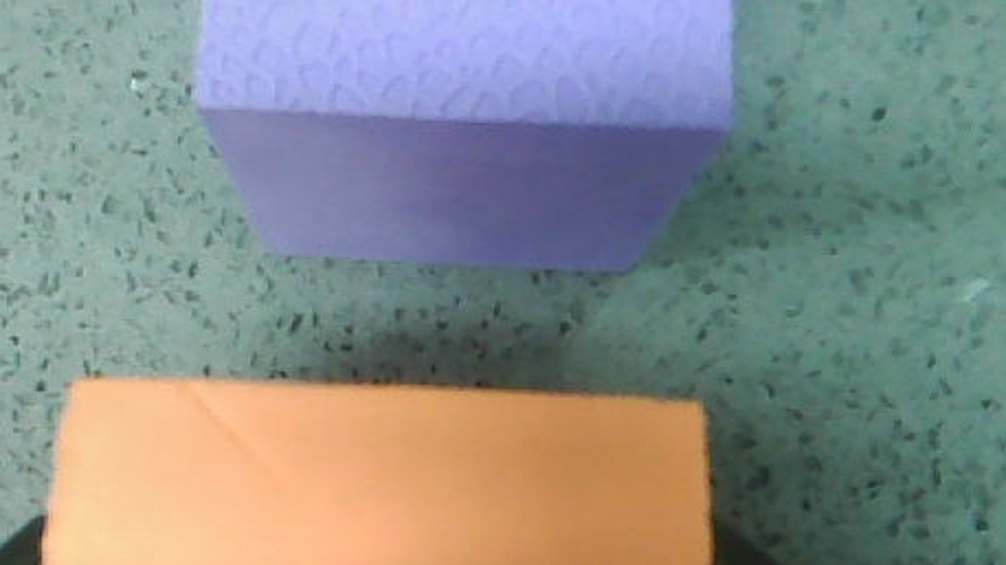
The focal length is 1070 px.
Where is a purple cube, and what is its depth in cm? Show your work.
Position in the image: (464, 53)
Endpoints: (198, 62), (730, 62)
Apparent size = 730 - 198 = 532 px
Real size ~ 6.0 cm
Distance = focal length * real size / apparent size = 1070 * 6.0 / 532 = 12.1 cm
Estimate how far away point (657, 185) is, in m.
0.137
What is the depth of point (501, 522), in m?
0.099
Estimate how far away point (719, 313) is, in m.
0.176
